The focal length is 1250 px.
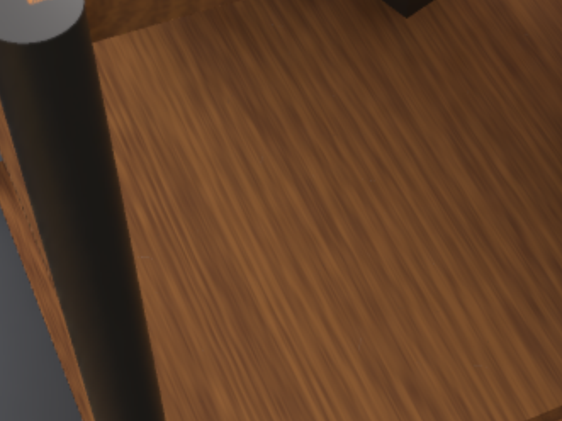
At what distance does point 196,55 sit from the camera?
0.548 meters

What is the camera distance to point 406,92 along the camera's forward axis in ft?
1.752

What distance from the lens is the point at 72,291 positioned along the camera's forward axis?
262mm

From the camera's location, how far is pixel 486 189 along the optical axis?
502 millimetres
